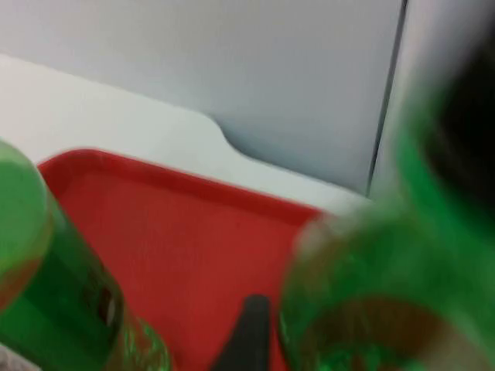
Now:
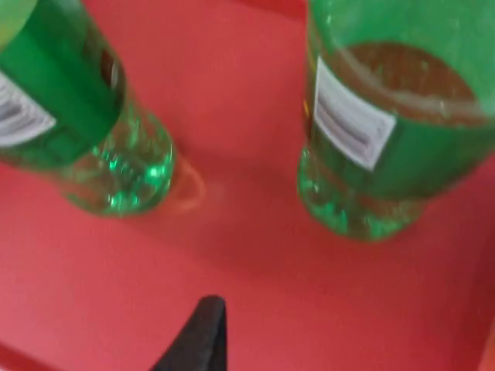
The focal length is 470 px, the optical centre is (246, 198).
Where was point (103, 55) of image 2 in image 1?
[102, 293]
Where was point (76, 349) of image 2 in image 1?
out of view
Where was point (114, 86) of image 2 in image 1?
[110, 321]
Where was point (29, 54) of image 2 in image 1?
[24, 317]
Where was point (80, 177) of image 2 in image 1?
out of view
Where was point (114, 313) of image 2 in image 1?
out of view
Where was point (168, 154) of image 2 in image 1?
[163, 366]
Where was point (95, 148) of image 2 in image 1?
out of view
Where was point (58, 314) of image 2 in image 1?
out of view
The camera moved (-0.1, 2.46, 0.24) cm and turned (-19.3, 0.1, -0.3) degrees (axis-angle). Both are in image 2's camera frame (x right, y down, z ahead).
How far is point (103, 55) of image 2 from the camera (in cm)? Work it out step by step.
Match in image 1: (102, 293)
Lens distortion: small
With the camera's turn undone = (102, 293) rotated by (19.3, -0.1, 0.3) degrees = (103, 132)
Disparity in y = 132 - 55 = 77 px
Pixels from centre = 132 - 198 = -66 px
Depth = (focal length * move down - pixels from centre * move ahead) / disparity = (470 * 2.46 - (-66) * 0.24) / 77 = (1156.2 - (-15.84)) / 77 = 1172.04 / 77 = 15.2 cm
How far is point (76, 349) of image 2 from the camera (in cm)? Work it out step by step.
Match in image 1: out of view, so can't triangulate
Depth ~ 24.8 cm
